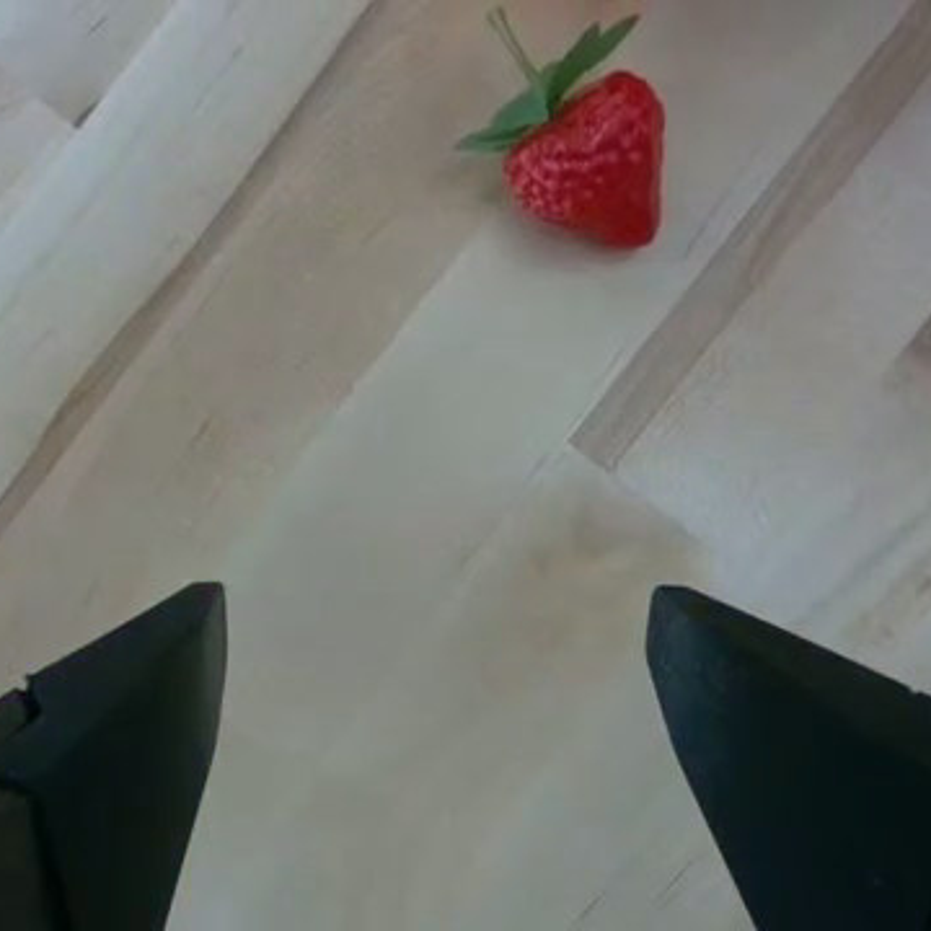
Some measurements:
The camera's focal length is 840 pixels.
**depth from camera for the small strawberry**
158 mm

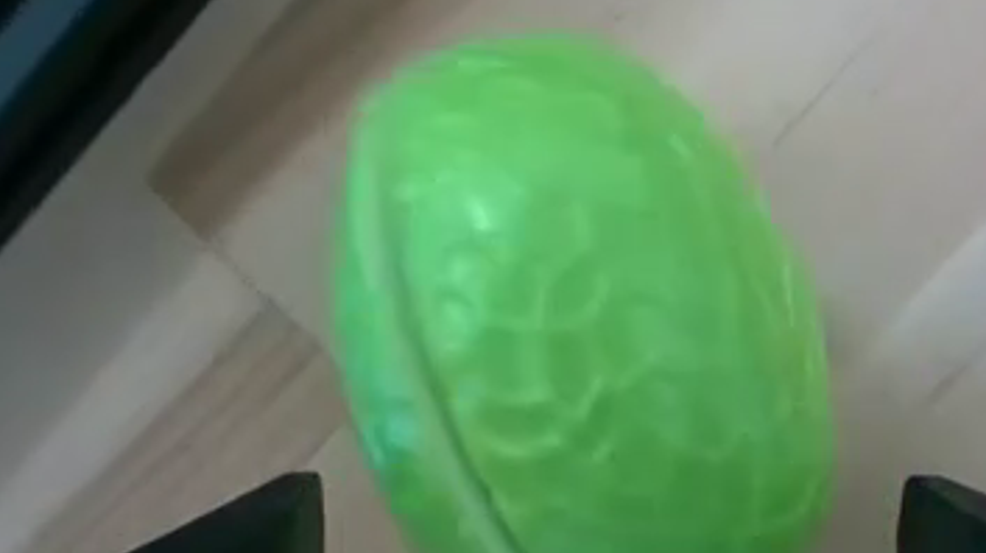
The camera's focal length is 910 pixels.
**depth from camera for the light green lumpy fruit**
86 mm

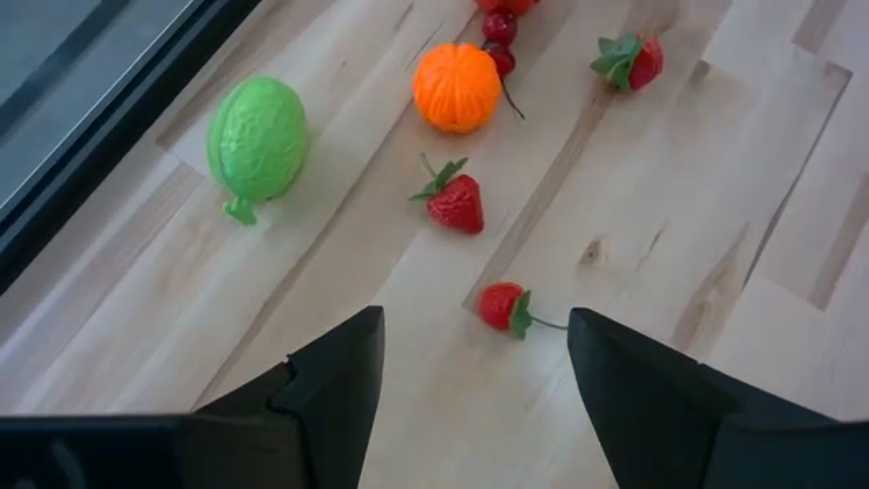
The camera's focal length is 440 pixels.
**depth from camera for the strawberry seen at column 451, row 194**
240 mm

